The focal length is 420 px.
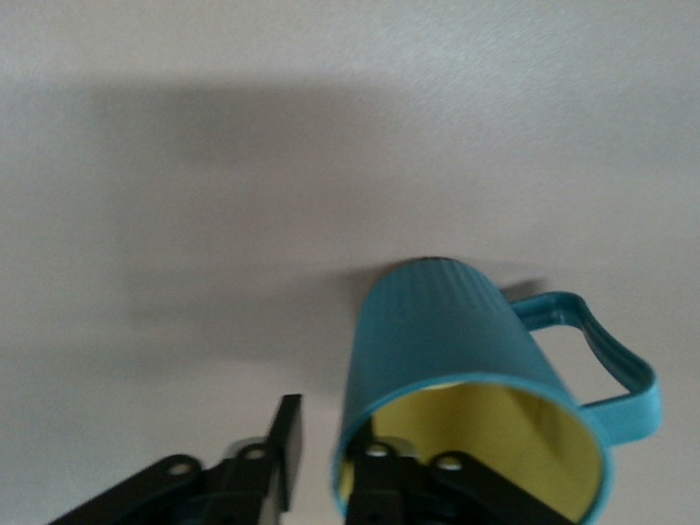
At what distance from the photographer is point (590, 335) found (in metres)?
0.178

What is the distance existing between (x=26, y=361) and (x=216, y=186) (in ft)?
0.465

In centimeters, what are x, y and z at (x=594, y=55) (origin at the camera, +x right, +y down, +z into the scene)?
(9.6, -8.3, 16.7)

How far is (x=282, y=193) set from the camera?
18.6 centimetres

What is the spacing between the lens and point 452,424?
0.640ft

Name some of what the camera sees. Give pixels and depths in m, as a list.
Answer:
- teal-blue cup [459,361]: 0.122 m

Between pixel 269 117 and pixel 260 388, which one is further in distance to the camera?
pixel 260 388

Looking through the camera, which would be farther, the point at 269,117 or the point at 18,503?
the point at 18,503

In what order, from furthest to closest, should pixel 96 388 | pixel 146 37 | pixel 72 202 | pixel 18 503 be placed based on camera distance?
pixel 18 503 > pixel 96 388 > pixel 72 202 > pixel 146 37

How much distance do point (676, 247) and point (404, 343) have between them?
5.97 inches

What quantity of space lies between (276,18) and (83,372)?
0.197 metres

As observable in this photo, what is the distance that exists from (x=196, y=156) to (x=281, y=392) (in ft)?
0.413

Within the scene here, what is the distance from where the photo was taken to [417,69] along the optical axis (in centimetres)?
16.8

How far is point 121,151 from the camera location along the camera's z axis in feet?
0.588

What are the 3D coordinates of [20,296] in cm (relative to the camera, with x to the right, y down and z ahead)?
(-16.2, 1.6, 20.4)

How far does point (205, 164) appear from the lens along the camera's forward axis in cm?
18.2

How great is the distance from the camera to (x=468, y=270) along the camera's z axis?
0.192 metres

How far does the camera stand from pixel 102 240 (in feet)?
0.635
